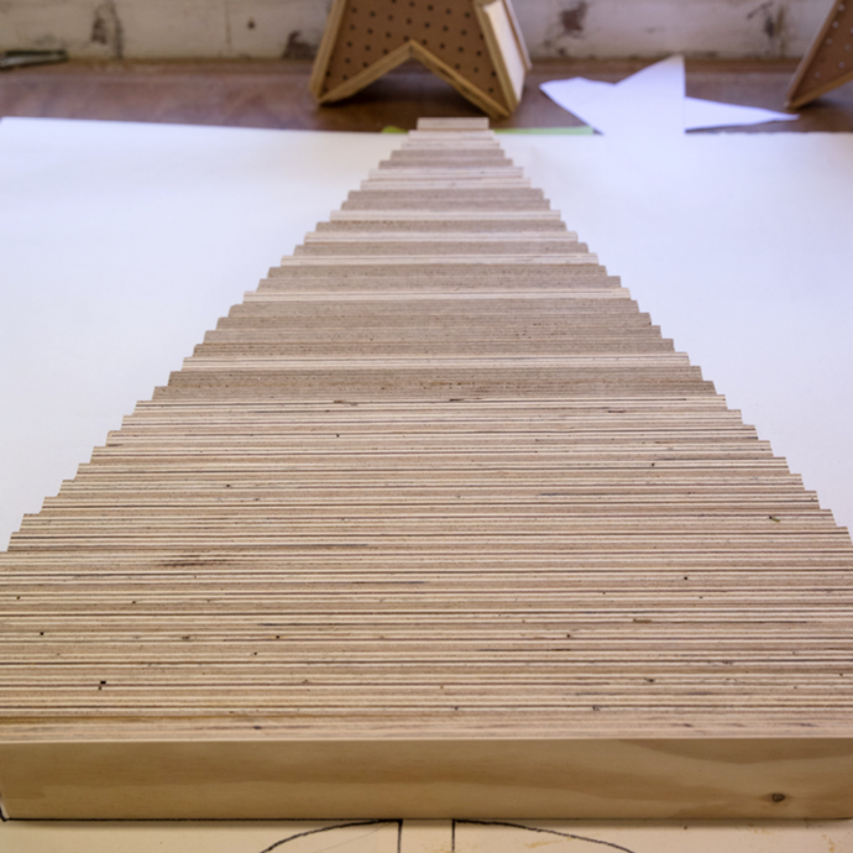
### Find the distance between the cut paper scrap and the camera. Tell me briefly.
About 4.0 feet from the camera.

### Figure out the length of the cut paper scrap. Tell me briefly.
It measures roughly 0.8 feet.

